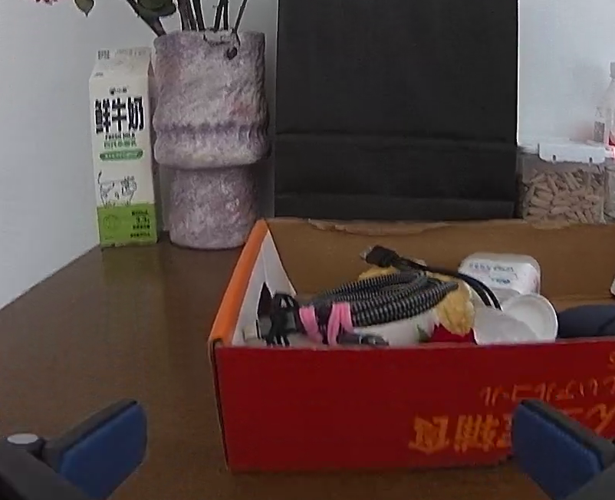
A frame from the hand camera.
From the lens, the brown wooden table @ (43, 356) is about 15.0 inches away.
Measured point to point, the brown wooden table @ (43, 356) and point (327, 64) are 15.5 inches apart.
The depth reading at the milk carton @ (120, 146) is 25.0 inches.
